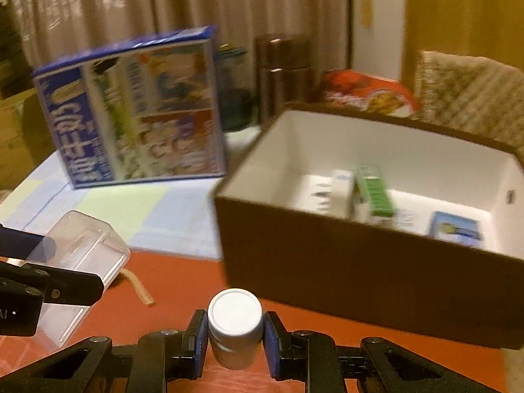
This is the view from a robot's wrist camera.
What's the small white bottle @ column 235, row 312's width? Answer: 0.021 metres wide.
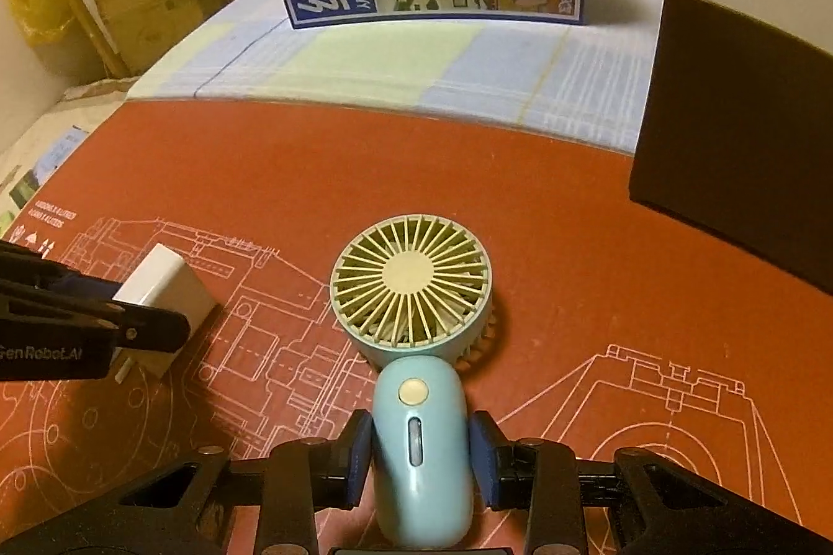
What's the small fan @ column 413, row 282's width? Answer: 0.053 metres wide.
